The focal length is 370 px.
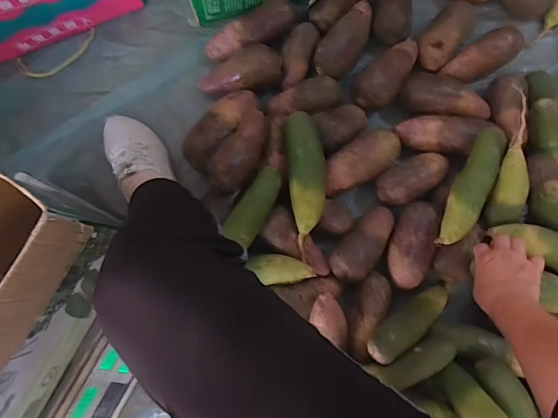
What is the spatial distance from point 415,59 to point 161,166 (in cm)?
49.7

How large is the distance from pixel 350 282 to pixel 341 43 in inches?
16.19

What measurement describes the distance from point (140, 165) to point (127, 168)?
2.0cm

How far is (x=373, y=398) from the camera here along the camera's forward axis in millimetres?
337

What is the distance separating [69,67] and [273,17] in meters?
0.387

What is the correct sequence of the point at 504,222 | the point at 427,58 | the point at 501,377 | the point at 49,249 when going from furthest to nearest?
the point at 427,58 > the point at 504,222 > the point at 501,377 > the point at 49,249

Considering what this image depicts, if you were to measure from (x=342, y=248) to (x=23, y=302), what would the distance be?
433 millimetres

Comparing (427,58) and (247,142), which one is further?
(427,58)

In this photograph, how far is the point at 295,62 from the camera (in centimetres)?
67.9

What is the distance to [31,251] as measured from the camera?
0.979ft

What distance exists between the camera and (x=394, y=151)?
64.1 cm

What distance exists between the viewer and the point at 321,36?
0.689m

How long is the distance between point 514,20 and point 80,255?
86.8 cm

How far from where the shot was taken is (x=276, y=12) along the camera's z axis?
0.663 m

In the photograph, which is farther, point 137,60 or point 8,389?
point 137,60

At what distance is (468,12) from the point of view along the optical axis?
0.660 meters

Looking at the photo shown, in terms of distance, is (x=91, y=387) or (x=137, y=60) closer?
(x=91, y=387)

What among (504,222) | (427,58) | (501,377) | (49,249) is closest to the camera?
(49,249)

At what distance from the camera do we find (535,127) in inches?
25.22

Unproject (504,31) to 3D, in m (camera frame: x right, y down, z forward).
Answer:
(0.412, -0.324, 0.679)

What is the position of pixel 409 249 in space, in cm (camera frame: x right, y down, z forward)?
(21.5, 6.6, 61.3)

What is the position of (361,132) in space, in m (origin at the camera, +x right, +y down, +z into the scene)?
(0.143, -0.133, 0.649)

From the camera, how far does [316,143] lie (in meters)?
0.592
